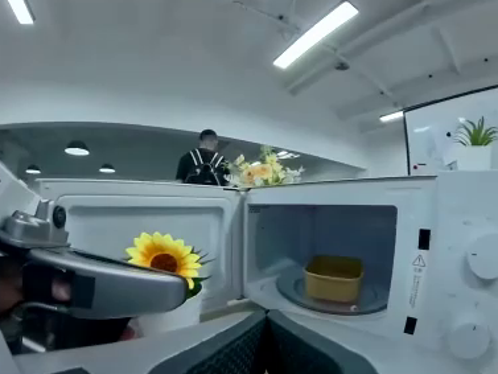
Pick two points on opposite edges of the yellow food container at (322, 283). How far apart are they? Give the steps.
Actual size ≈ 9.7 cm
Edges: (306, 276), (361, 281)
Size in pixels = √((361 − 306)² + (281 − 276)²) = 55 px
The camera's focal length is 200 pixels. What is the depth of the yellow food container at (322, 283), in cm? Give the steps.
Depth = focal length × actual size / size in pixels = 200 × 9.7 / 55 = 35.3 cm
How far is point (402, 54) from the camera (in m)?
2.396
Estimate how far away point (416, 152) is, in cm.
120.9
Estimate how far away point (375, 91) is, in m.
3.535
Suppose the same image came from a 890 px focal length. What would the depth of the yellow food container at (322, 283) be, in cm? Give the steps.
Depth = focal length × actual size / size in pixels = 890 × 9.7 / 55 = 157.0 cm
